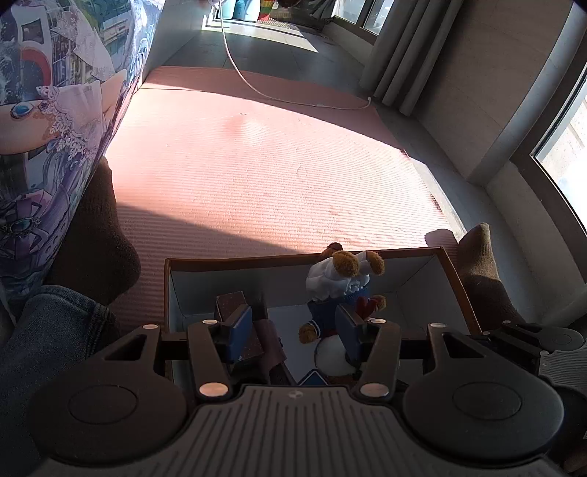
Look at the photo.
[request] Estimate, in the real 3D scene, the distance from the pink ribbed floor mat seen at (257,165) to the point at (367,390).
[reply] Measured in 3D, the distance from the pink ribbed floor mat seen at (257,165) to the point at (367,390) is 44.1cm.
